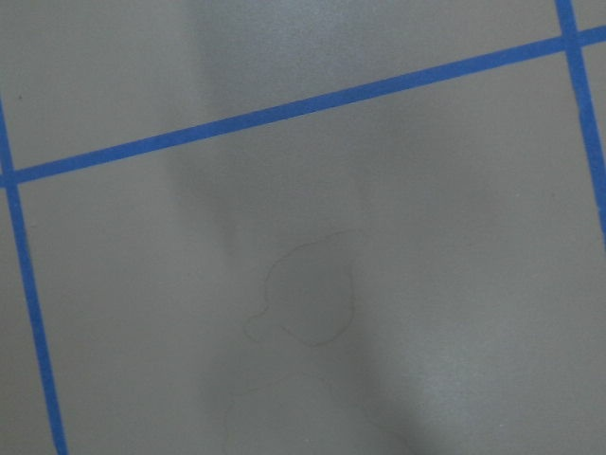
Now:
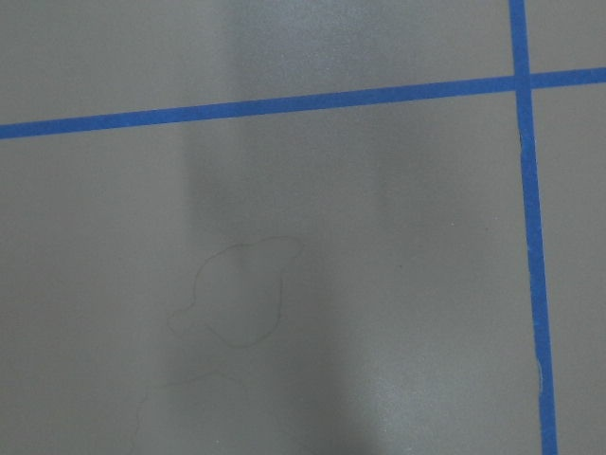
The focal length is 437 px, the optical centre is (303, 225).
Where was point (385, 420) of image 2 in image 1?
[474, 399]
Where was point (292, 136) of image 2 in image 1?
[342, 130]
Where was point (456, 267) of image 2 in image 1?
[527, 238]
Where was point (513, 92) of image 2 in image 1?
[562, 53]
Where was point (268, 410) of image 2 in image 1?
[354, 404]
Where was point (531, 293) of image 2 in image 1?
out of view
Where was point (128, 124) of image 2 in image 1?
[178, 141]
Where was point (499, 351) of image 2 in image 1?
[581, 316]
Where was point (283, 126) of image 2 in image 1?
[332, 121]
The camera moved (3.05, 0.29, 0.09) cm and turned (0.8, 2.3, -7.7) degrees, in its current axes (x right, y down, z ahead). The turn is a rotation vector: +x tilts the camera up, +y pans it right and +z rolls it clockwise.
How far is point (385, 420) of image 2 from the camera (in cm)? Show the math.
Match in image 1: (474, 399)
Lens distortion: small
Without the rotation = (474, 399) rotated by (-0.8, -2.3, 7.7) degrees = (430, 424)
Shift in x = 430 - 385 = 45 px
Pixels from centre = 430 - 303 = 127 px
Depth = (focal length * move right - pixels from centre * move ahead) / shift = (437 * 3.05 - 127 * 0.09) / 45 = (1332.85 - 11.43) / 45 = 1321.42 / 45 = 29.4 cm
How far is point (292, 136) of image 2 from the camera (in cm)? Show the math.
Match in image 1: (342, 130)
Lens distortion: small
Without the rotation = (342, 130) rotated by (-0.8, -2.3, 7.7) degrees = (336, 142)
Shift in x = 336 - 292 = 44 px
Pixels from centre = 336 - 303 = 33 px
Depth = (focal length * move right - pixels from centre * move ahead) / shift = (437 * 3.05 - 33 * 0.09) / 44 = (1332.85 - 2.97) / 44 = 1329.88 / 44 = 30.2 cm
